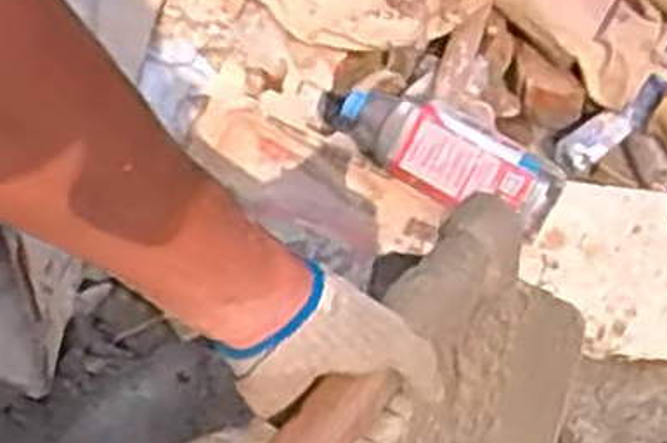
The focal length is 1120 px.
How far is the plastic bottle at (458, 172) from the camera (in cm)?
153.4
